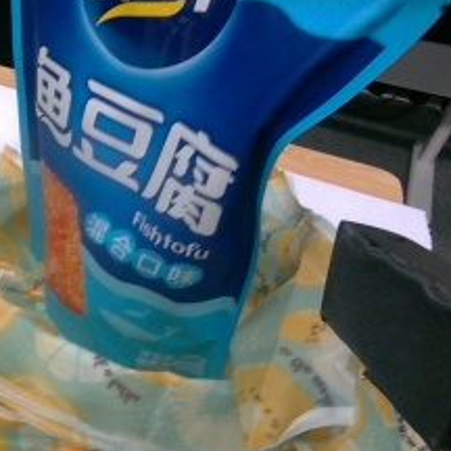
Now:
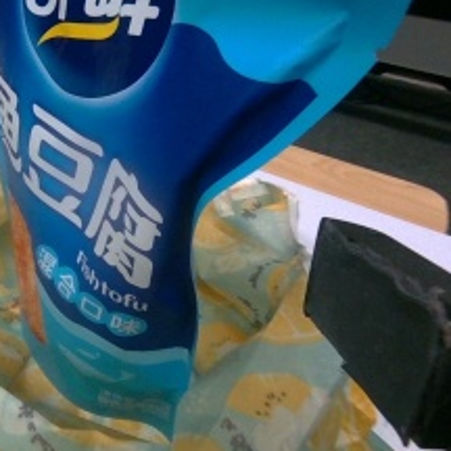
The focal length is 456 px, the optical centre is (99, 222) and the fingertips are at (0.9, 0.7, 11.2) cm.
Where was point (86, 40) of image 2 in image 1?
[152, 17]
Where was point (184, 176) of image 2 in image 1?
[258, 127]
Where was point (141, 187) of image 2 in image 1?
[214, 141]
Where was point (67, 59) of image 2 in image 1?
[129, 36]
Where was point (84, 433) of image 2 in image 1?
[157, 374]
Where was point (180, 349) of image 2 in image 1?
[227, 299]
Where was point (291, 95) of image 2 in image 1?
[359, 50]
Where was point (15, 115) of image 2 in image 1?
[66, 92]
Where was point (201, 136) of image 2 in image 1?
[273, 91]
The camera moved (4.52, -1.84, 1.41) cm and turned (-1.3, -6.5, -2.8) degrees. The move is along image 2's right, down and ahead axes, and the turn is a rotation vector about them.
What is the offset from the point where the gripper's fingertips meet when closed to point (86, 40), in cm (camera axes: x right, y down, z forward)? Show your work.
Same point in image 1: (152, 17)
Lens distortion: small
With the camera's turn undone = (152, 17) rotated by (1.3, 6.5, 2.8) degrees = (217, 4)
Disparity in x = 217 - 86 = 131 px
Pixels from centre = 217 - 99 = 118 px
Depth = (focal length * move right - pixels from centre * move ahead) / disparity = (456 * 4.52 - 118 * 1.41) / 131 = (2061.12 - 166.38) / 131 = 1894.74 / 131 = 14.5 cm
Right of the camera = (x - centre x) * depth / focal length = (86 - 99) * 14.5 / 456 = -0.4 cm
Down from the camera = (y - centre y) * depth / focal length = (40 - 222) * 14.5 / 456 = -5.8 cm
From the fingertips = (right, down, depth) - fingertips = (-0.4, -5.8, 14.5) - (0.9, 0.7, 11.2) = (-1.3, -6.5, 3.3) cm
Between the fingers? no
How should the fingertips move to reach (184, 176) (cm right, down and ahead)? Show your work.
Same point in image 1: (258, 127)
Lens distortion: small
With the camera's turn undone = (258, 127) rotated by (1.3, 6.5, 2.8) degrees = (325, 121)
Disparity in x = 325 - 184 = 141 px
Pixels from centre = 325 - 99 = 226 px
Depth = (focal length * move right - pixels from centre * move ahead) / disparity = (456 * 4.52 - 226 * 1.41) / 141 = (2061.12 - 318.66) / 141 = 1742.46 / 141 = 12.4 cm
Right of the camera = (x - centre x) * depth / focal length = (184 - 99) * 12.4 / 456 = 2.3 cm
Down from the camera = (y - centre y) * depth / focal length = (176 - 222) * 12.4 / 456 = -1.3 cm
From the fingertips = (right, down, depth) - fingertips = (2.3, -1.3, 12.4) - (0.9, 0.7, 11.2) = (1.4, -2.0, 1.2) cm
Between the fingers? no
